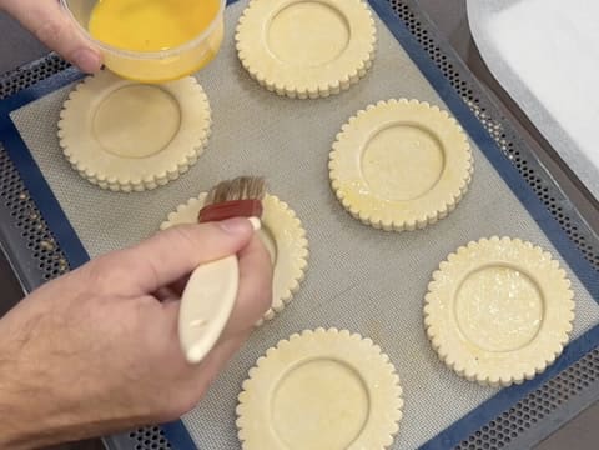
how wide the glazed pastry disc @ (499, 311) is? 0.097 m.
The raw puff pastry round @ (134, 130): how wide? 0.105 m.
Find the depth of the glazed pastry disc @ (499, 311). 0.840 m.
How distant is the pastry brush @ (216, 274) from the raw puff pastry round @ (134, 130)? 0.223 m.
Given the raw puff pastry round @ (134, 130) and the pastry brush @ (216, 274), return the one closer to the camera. The pastry brush.
